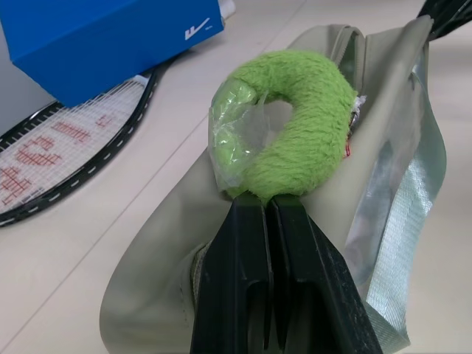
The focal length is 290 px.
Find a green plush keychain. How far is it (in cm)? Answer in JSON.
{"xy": [305, 154], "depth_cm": 9.3}
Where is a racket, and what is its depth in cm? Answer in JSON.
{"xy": [56, 149], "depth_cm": 44.8}
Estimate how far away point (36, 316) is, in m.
0.275
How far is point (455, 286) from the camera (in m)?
0.189
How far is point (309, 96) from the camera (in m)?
0.101
